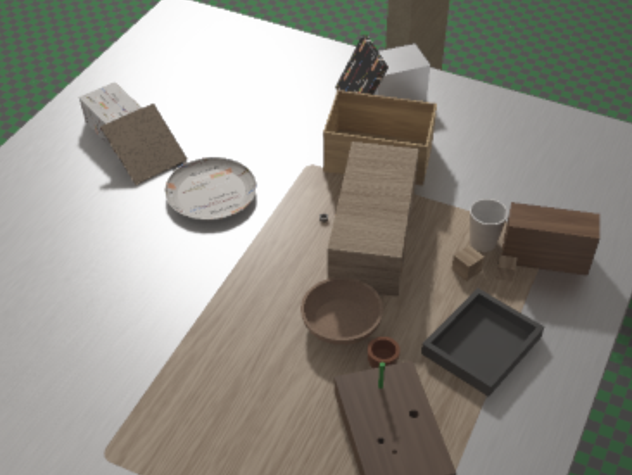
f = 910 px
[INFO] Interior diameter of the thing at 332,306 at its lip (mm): 102
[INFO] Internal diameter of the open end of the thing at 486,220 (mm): 49
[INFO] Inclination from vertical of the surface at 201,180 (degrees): 89
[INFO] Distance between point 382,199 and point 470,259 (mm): 150
